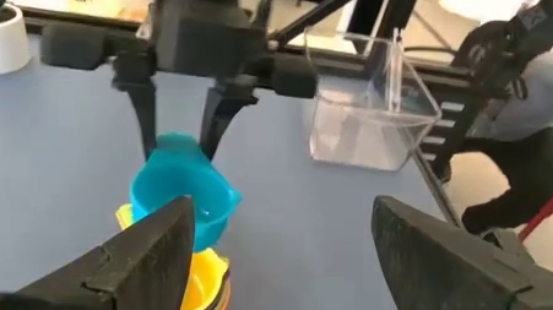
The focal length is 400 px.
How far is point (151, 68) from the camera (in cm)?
25.6
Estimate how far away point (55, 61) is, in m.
0.238
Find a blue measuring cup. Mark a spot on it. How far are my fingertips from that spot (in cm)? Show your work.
Where the fingertips would meet: pixel (285, 213), depth ≈ 11.0 cm
Blue measuring cup: pixel (178, 174), depth ≈ 27.3 cm
Forward = object depth - fingertip depth = 27.3 - 11.0 = 16.3 cm
Right of the fingertips ≈ -5.8 cm
Down from the fingertips ≈ 0.2 cm
Total distance = √(forward² + right² + down²) = √(16.3² + (-5.8)² + 0.2²) = 17.3 cm
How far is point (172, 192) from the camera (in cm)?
27.4
